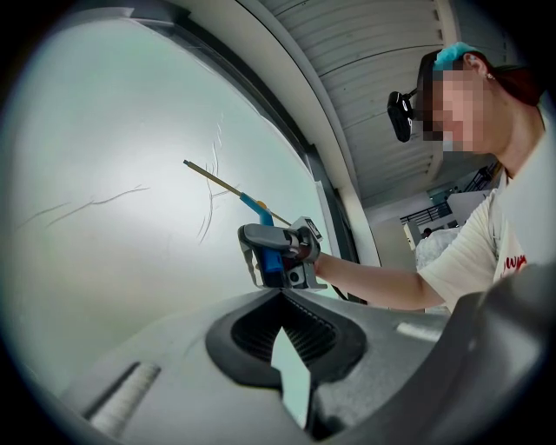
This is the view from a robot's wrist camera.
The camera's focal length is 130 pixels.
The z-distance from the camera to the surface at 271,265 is 18.6 cm.
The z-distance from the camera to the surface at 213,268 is 18.5 cm.
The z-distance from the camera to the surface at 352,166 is 165.6 cm.
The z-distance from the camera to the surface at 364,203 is 265.7 cm.
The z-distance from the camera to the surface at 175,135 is 18.2 cm.
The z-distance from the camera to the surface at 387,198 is 237.5 cm.
